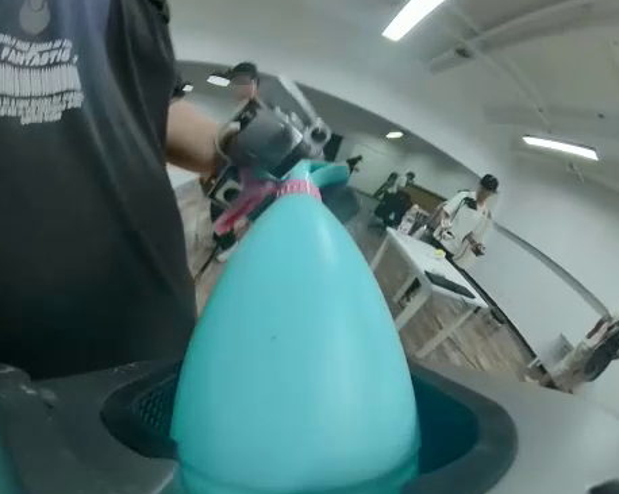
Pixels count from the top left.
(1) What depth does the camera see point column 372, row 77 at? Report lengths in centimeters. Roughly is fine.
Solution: 304
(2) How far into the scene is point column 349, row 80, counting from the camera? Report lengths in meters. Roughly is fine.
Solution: 3.09
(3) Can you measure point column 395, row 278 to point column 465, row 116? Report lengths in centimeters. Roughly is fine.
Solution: 367
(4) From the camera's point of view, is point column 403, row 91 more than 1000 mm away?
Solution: Yes.
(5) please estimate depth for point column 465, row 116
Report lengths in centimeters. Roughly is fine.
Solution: 322
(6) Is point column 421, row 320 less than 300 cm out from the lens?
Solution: Yes.
